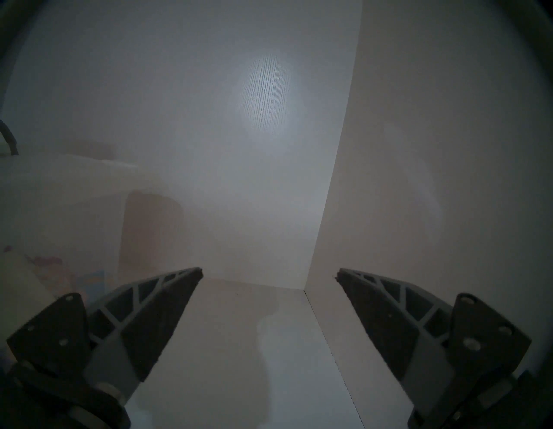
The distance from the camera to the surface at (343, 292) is 0.333 meters.
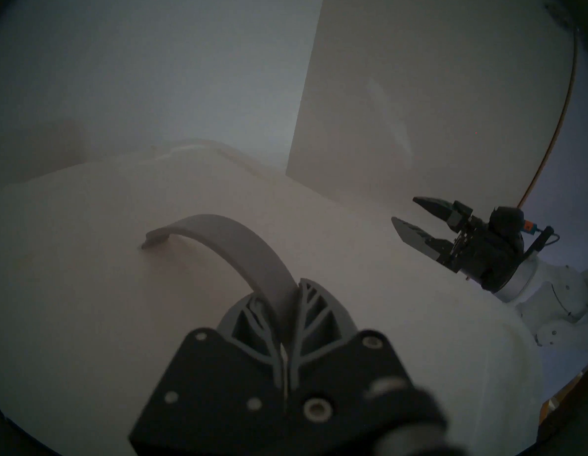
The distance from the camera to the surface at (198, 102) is 0.380 meters.
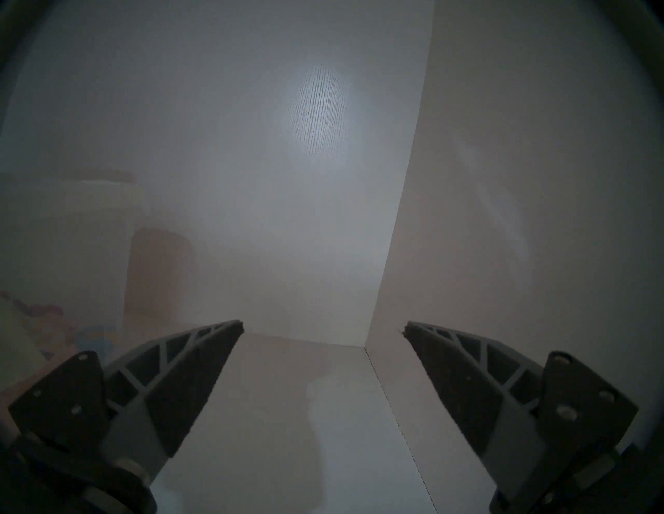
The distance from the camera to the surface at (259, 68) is 0.395 meters.
